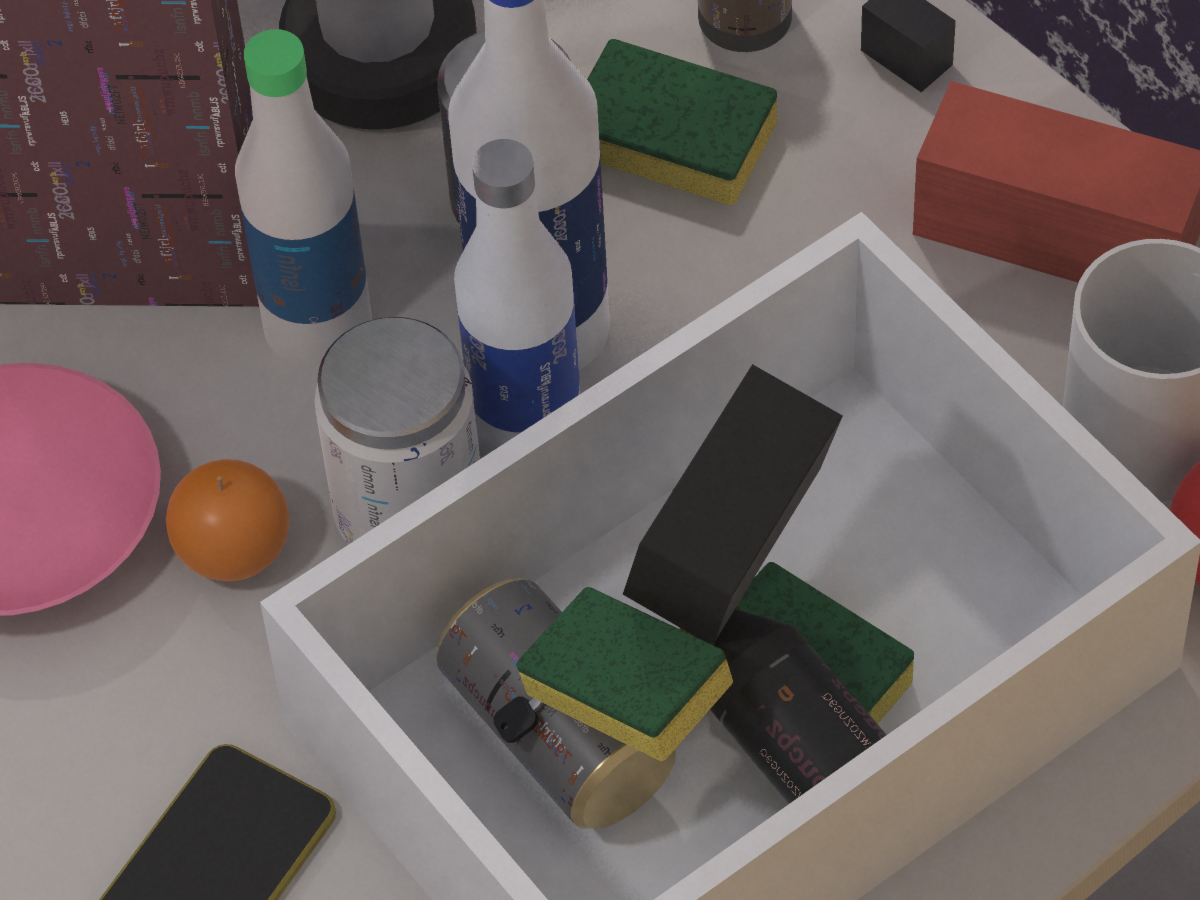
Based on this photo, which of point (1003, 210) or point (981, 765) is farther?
point (1003, 210)

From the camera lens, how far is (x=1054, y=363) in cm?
211.6

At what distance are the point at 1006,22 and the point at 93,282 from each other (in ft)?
2.737

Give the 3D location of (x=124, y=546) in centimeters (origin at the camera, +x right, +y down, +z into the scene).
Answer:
(-24.8, 5.0, 204.3)

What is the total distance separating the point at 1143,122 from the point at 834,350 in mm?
648

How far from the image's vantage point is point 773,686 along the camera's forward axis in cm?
191.1

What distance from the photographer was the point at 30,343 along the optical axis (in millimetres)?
2148

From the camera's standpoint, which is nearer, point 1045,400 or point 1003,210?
point 1045,400

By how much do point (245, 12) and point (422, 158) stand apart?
0.153 meters

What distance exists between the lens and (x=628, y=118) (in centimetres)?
218.4

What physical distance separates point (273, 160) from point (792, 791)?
419mm

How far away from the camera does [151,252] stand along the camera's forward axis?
2117 mm

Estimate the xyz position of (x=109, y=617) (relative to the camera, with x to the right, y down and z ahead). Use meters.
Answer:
(-0.257, 0.088, 2.047)

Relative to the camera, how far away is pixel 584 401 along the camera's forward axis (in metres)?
1.967

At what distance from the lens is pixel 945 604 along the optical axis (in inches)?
79.91

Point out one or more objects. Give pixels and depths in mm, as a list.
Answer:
- sponge (680, 121): 2181 mm
- bottle (298, 208): 2016 mm

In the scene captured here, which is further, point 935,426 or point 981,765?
point 935,426

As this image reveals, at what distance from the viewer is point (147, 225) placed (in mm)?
2097
